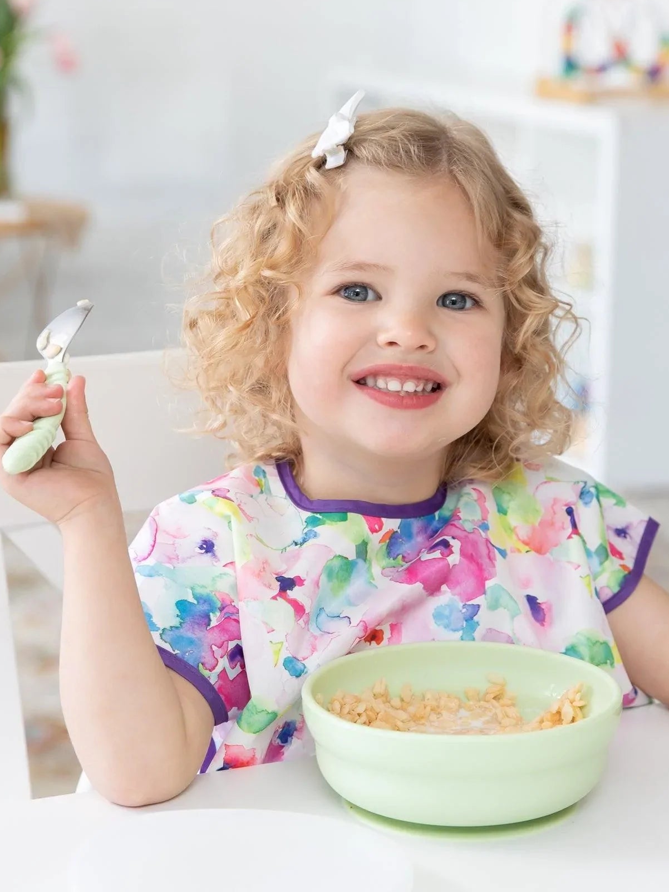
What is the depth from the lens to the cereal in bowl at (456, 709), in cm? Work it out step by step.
Opposite edges: (326, 706), (585, 706)
Physical span across the view ≈ 11.4 cm
Span in pixels = 585 - 326 = 259 px
Focal length ≈ 2540 px
Depth = focal length · physical span / span in pixels = 2540 · 11.4 / 259 = 111.8 cm
